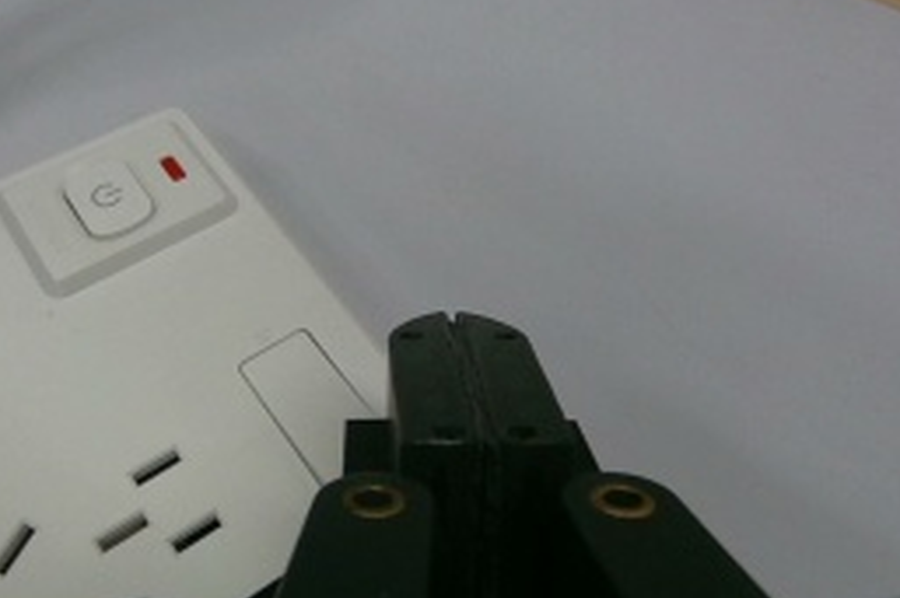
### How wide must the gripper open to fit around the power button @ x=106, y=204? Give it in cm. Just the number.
1.2

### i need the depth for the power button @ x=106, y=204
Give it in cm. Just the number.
14.1

